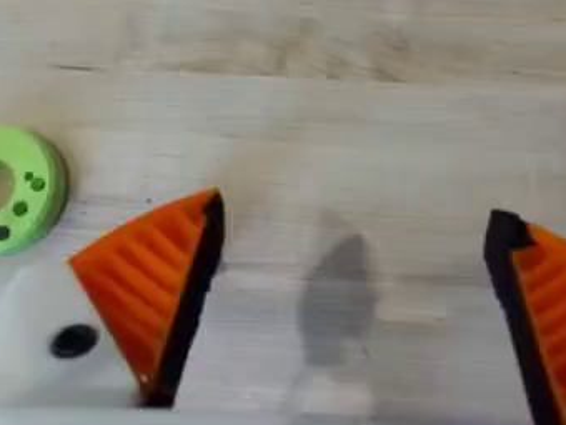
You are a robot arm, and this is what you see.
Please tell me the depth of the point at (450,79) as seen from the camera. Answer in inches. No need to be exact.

16 inches or so.

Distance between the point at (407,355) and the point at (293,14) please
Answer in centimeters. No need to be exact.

My estimate is 25 centimeters.

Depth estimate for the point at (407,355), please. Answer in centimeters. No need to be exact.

Close to 39 centimeters.

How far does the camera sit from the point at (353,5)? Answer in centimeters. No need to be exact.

Roughly 43 centimeters from the viewpoint.

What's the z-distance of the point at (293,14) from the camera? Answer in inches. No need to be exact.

Maybe 17 inches.

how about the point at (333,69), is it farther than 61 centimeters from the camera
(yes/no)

No

